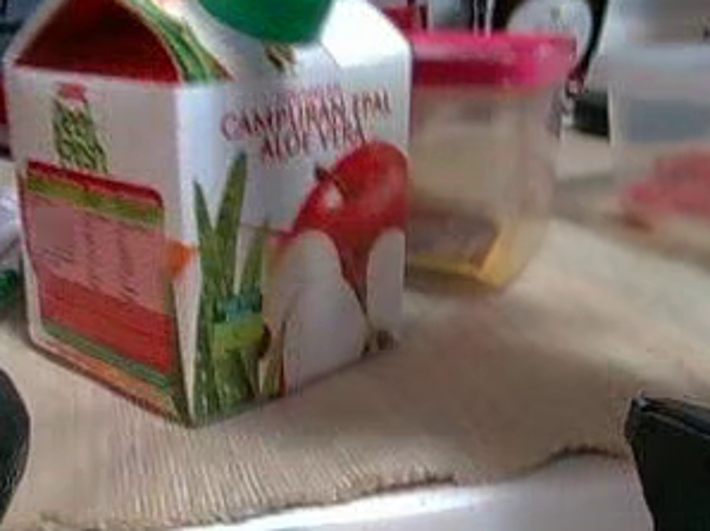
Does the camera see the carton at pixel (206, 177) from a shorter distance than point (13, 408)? No
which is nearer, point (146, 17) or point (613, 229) Point (146, 17)
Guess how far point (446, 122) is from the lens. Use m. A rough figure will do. 0.28 m
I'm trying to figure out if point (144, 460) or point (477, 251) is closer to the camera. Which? Point (144, 460)
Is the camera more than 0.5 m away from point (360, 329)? No
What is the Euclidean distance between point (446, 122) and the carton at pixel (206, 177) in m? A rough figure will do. 0.11 m
